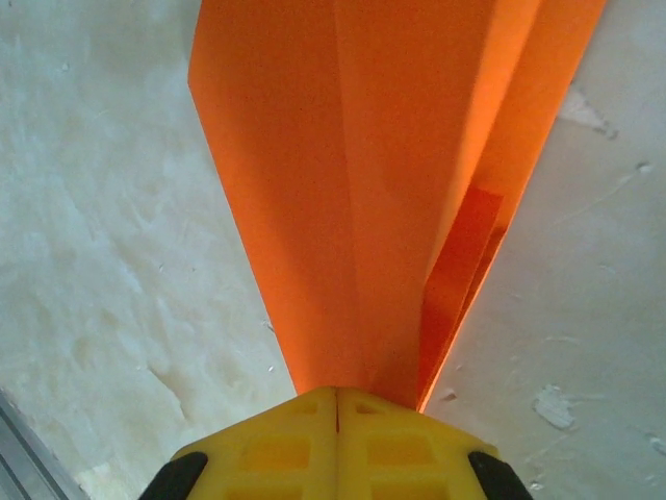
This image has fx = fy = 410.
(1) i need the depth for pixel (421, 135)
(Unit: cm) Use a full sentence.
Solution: The camera is separated from pixel (421, 135) by 7.7 centimeters.
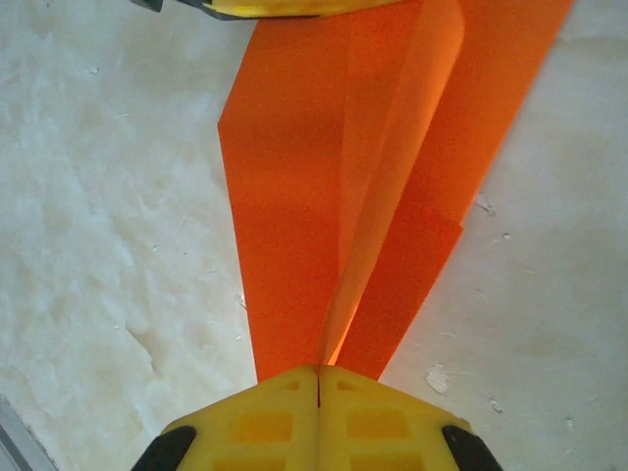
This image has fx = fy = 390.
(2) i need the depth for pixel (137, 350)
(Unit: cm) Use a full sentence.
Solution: The camera is separated from pixel (137, 350) by 16.4 centimeters.
